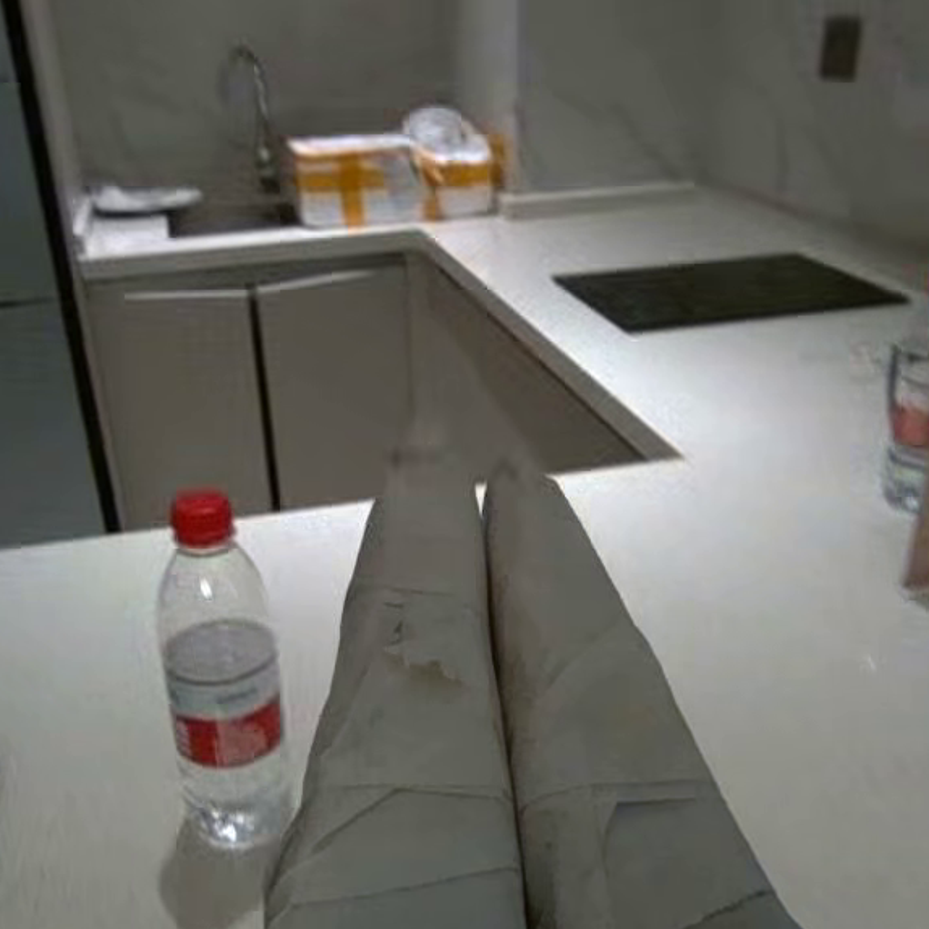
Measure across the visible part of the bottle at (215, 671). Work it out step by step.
Actual size ≈ 6.3 cm
Endpoints: (164, 679), (279, 662)
Apparent size = √((279 - 164)² + (679 - 662)²) = 116 px
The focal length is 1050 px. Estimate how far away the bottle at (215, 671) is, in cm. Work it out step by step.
Depth = focal length · actual size / apparent size = 1050 · 6.3 / 116 = 57.0 cm
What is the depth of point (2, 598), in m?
0.865
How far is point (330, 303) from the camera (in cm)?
204.4
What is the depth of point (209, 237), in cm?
199.2
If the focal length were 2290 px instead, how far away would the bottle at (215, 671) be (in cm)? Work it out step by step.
Depth = focal length · actual size / apparent size = 2290 · 6.3 / 116 = 124.4 cm
